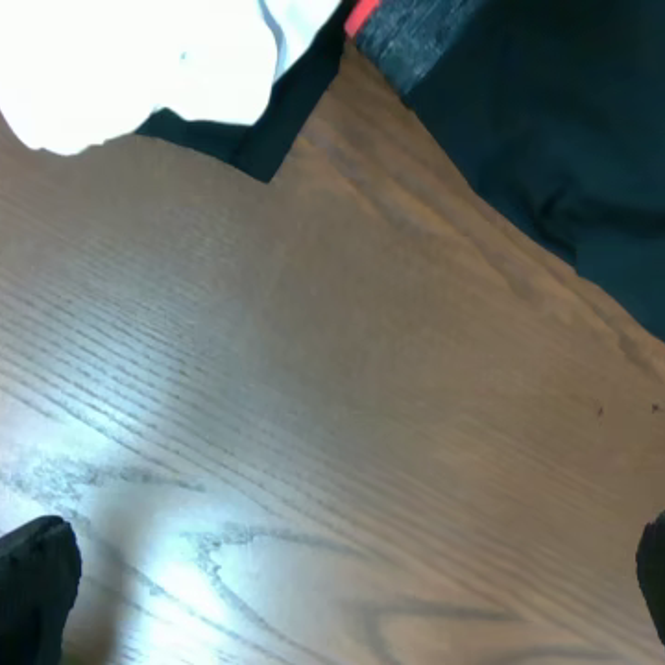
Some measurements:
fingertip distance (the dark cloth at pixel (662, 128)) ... 34.0 centimetres
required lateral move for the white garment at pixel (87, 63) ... Left
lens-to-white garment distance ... 24.9 centimetres
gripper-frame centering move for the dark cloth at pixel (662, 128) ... Right: 17.3 centimetres, then up: 2.7 centimetres
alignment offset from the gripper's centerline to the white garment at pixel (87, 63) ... Left: 11.5 centimetres, then up: 6.4 centimetres
